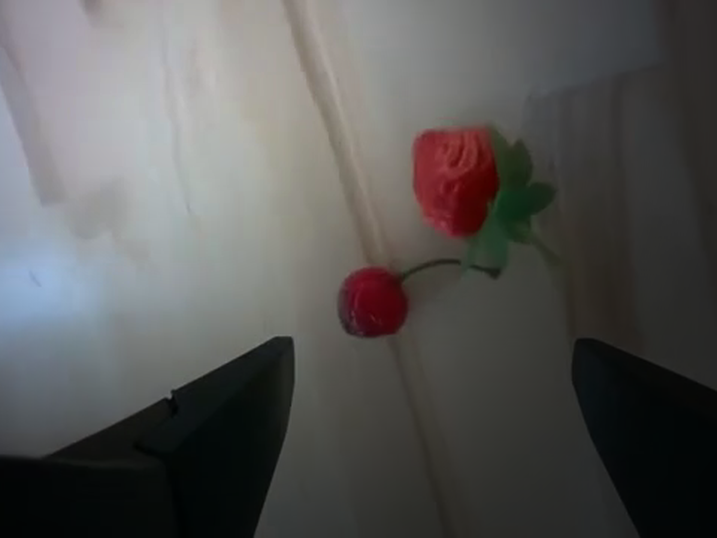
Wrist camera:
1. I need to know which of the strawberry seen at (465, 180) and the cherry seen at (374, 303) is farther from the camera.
I think the cherry.
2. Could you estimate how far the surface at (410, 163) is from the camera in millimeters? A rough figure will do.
Estimated at 154 millimetres.
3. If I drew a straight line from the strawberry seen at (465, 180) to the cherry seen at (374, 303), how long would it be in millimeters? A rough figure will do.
46 millimetres
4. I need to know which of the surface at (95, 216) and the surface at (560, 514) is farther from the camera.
The surface at (95, 216) is more distant.
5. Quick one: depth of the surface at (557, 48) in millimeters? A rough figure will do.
138 millimetres.
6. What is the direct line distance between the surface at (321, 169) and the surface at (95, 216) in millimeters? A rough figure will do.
~92 millimetres
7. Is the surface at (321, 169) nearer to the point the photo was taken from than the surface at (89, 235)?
yes
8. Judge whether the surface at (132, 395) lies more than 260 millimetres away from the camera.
no
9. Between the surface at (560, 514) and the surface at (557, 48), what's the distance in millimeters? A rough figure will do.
They're about 149 millimetres apart.
